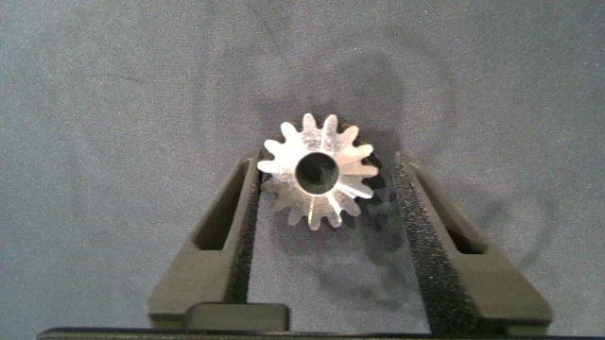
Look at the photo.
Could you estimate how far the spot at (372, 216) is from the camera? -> 5.4 inches
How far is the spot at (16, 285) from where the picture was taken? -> 5.8 inches
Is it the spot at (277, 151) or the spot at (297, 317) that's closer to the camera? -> the spot at (277, 151)
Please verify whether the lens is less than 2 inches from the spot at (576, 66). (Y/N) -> N
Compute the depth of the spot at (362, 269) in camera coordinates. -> 5.6 inches
